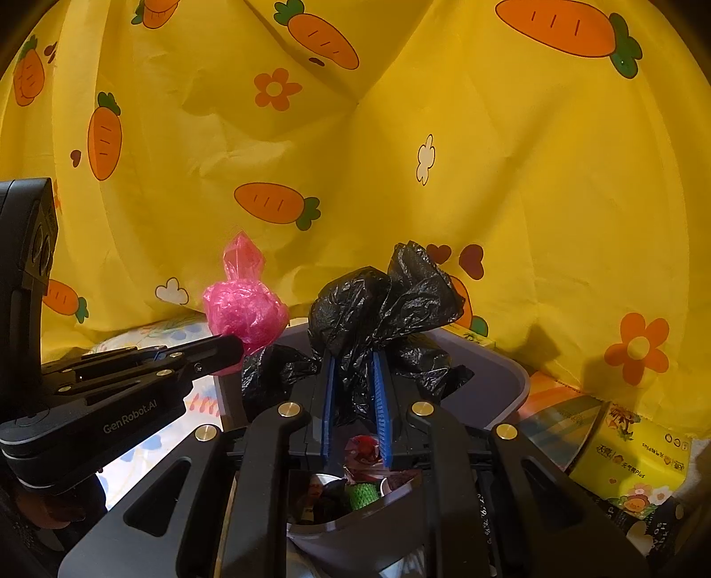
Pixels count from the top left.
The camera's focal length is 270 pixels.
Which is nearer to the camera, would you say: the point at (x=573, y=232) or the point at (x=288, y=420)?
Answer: The point at (x=288, y=420).
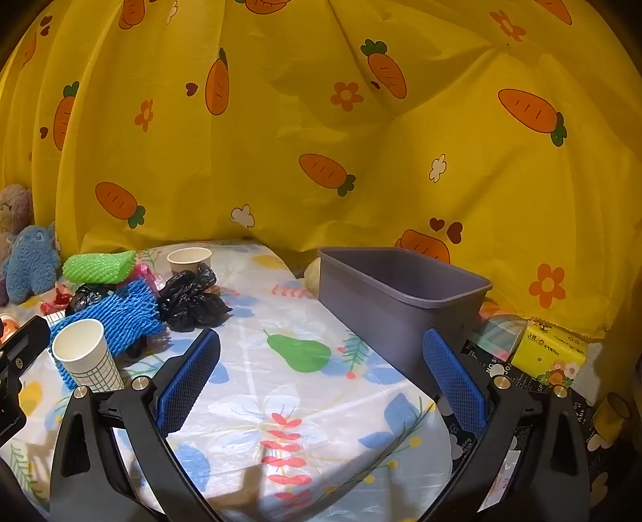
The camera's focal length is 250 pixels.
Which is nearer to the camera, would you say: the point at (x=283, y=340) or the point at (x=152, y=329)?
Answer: The point at (x=152, y=329).
